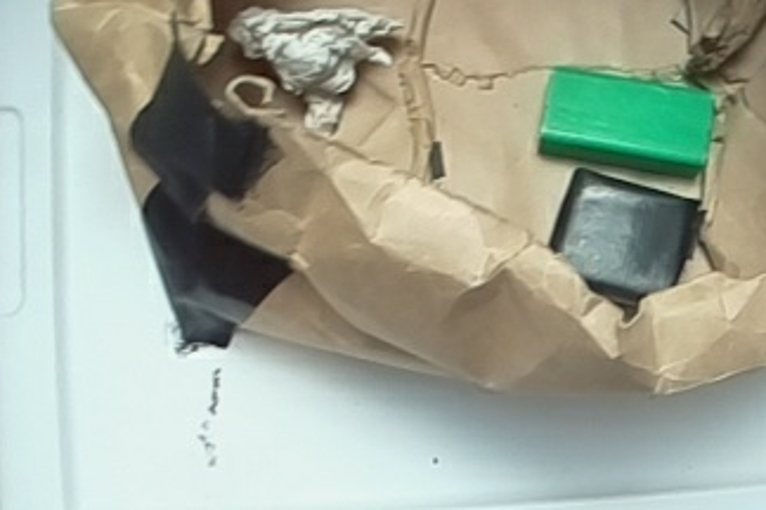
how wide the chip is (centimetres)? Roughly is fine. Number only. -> 3
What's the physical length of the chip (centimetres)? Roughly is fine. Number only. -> 6
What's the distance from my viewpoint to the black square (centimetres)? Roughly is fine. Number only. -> 28
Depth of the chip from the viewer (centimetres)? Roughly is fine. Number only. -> 28
